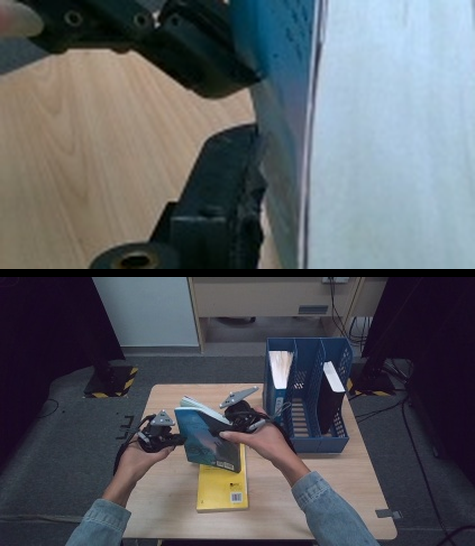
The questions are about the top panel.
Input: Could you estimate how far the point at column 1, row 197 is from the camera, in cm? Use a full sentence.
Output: The point at column 1, row 197 lies at roughly 38.1 centimeters from the camera.
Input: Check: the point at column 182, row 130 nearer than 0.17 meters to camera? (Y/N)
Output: N
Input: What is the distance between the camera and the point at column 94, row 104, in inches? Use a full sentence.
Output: The point at column 94, row 104 is at a depth of 16.3 inches.
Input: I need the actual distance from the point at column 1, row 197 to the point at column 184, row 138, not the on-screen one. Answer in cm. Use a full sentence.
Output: Taking depth into account, the point at column 1, row 197 and the point at column 184, row 138 are 12.3 centimeters apart.
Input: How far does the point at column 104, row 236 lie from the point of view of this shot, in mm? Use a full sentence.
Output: The point at column 104, row 236 appears at a camera distance of 351 millimeters.
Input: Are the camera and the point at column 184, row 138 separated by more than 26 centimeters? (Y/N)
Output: Y
